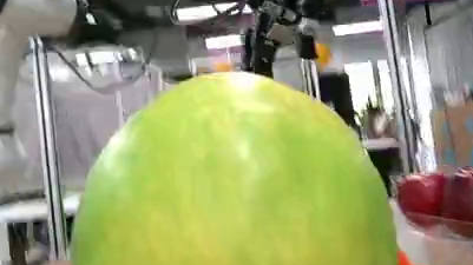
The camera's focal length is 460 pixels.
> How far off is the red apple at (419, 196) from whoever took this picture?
23.9 inches
